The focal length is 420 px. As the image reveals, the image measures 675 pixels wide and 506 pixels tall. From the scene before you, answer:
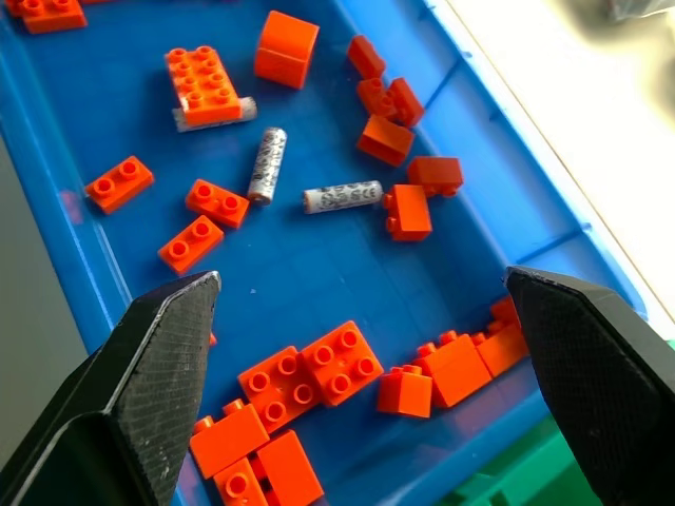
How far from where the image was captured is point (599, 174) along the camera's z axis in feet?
0.985

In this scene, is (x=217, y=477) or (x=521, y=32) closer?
(x=217, y=477)

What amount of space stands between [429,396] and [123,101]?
22.3 cm

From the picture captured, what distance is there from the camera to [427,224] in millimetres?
237

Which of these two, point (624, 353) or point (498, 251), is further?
point (498, 251)

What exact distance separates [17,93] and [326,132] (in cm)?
15.4

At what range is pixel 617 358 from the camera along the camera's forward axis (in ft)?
0.207

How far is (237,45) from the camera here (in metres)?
0.261

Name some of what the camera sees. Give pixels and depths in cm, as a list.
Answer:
- batteries (266,163): 22.4 cm

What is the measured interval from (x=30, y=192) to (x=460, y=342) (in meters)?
0.197

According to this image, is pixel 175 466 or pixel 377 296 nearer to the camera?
pixel 175 466

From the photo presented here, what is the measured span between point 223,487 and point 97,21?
0.847 feet

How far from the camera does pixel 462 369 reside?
20.2 cm

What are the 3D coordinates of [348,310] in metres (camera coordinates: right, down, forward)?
(0.009, 0.031, 0.220)

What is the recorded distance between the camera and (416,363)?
0.206 metres

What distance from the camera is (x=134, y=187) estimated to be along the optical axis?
0.205 metres

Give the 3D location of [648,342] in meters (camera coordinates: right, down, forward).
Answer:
(0.048, 0.014, 0.062)

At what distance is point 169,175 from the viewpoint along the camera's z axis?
22.1 cm
